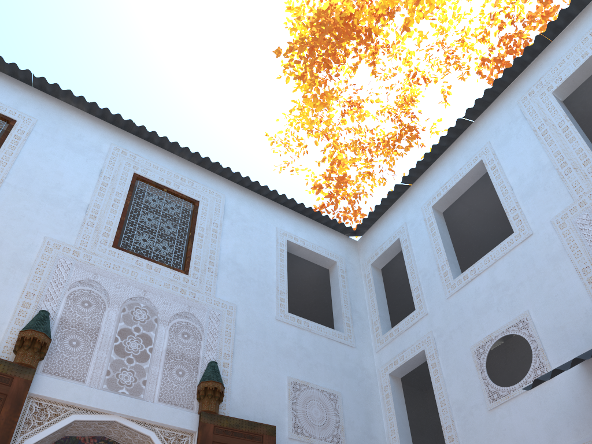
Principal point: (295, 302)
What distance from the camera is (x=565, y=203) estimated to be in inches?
144

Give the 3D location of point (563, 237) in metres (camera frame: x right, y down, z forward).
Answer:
(1.88, -0.45, 3.57)

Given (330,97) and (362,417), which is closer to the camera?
(362,417)

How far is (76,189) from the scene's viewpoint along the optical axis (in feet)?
13.6

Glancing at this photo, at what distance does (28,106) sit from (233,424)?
325 centimetres

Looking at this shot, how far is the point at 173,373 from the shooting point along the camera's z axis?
3.66 m

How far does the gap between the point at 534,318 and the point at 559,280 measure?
30 centimetres

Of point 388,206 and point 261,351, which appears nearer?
point 261,351

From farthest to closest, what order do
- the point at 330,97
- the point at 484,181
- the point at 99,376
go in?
the point at 330,97 → the point at 484,181 → the point at 99,376

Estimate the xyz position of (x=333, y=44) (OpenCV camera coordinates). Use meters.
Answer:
(0.63, -4.27, 8.39)

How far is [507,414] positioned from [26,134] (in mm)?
4314

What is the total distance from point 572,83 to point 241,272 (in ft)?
10.4

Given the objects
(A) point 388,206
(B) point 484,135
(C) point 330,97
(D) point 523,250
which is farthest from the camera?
(C) point 330,97

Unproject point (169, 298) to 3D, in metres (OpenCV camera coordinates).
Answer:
(-1.00, -0.03, 4.02)

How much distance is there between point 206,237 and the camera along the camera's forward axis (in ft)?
15.3

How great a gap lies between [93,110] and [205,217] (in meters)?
1.45

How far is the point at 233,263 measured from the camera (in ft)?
15.3

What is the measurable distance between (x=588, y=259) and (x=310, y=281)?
12.2 feet

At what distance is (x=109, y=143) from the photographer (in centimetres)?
466

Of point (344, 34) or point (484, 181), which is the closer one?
point (484, 181)

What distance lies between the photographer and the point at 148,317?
3.81m

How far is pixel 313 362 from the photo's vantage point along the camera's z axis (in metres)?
4.51

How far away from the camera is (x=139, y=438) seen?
3355mm
